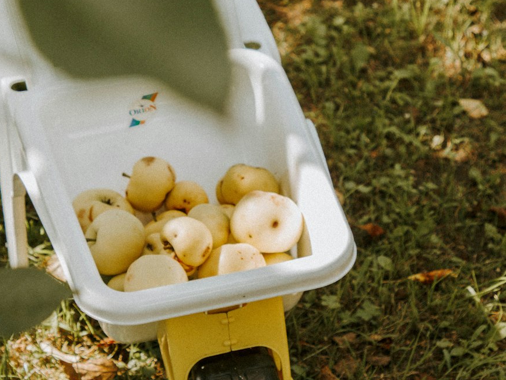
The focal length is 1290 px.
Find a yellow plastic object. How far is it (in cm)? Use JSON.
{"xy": [221, 341], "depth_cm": 126.7}
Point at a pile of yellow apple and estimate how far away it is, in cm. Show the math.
Pixel: (186, 225)
Edges: (85, 232), (301, 218)
Apparent size = √((301 - 85)² + (232 - 218)²) = 216 px
Actual size ≈ 22.1 cm
Distance = focal length · actual size / apparent size = 1290 · 22.1 / 216 = 132.0 cm
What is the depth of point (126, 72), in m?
0.555
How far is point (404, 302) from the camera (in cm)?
153.4
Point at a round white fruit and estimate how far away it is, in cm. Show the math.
Pixel: (267, 221)
Edges: (231, 215), (302, 228)
Apparent size = √((302 - 231)² + (228 - 215)²) = 72 px
Actual size ≈ 7.2 cm
Distance = focal length · actual size / apparent size = 1290 · 7.2 / 72 = 129.0 cm
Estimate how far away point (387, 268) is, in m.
1.557
